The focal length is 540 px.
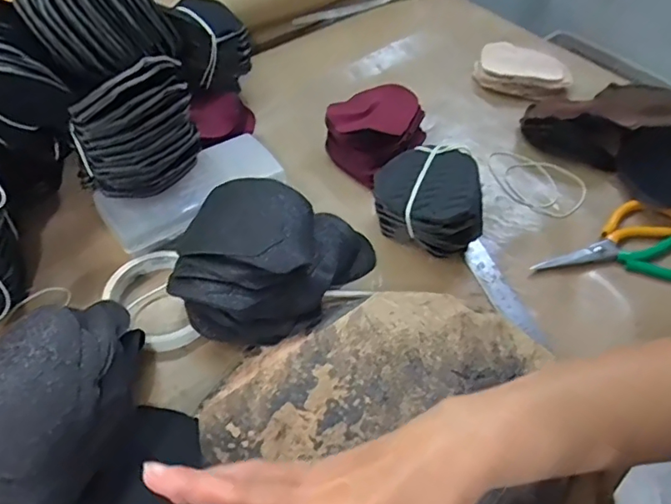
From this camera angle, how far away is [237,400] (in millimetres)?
395

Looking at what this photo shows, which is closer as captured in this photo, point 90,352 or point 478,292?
point 90,352

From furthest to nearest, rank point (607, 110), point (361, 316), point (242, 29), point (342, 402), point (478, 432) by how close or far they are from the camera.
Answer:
point (607, 110) > point (242, 29) > point (361, 316) > point (342, 402) > point (478, 432)

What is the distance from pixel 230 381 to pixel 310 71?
0.425 metres

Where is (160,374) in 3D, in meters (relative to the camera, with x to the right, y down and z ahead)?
(-0.137, 0.096, 0.424)

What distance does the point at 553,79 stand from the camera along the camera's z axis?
635mm

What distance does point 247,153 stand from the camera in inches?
20.10

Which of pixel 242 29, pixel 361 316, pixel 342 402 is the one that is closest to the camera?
pixel 342 402

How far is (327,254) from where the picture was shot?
1.536 ft

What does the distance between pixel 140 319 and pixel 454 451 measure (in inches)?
11.37

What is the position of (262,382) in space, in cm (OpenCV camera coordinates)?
(-5.5, 9.9, 40.7)

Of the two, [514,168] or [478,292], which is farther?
[514,168]

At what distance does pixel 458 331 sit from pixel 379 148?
0.685ft

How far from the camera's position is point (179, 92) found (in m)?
0.442

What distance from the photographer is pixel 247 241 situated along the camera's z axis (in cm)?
42.2

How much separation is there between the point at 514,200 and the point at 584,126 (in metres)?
0.109

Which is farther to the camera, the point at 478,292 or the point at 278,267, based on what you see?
the point at 478,292

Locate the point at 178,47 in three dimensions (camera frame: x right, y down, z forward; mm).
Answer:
(-135, -176, 467)

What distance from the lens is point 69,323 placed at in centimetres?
35.1

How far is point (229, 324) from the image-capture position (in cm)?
41.4

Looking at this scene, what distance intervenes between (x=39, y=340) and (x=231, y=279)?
0.427 feet

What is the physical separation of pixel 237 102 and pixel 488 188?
10.83 inches

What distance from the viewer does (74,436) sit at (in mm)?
334
